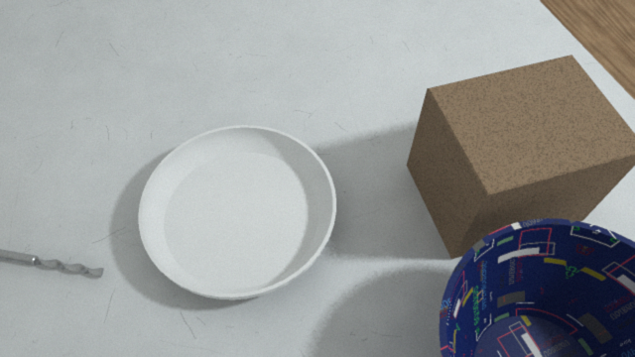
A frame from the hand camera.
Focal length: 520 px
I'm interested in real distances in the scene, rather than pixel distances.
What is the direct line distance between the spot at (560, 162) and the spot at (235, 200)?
About 18.9 cm.
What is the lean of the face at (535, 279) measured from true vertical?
About 26°.
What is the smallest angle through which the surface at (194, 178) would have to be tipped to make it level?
About 0°.
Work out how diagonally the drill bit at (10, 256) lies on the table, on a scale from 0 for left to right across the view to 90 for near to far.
About 10°.
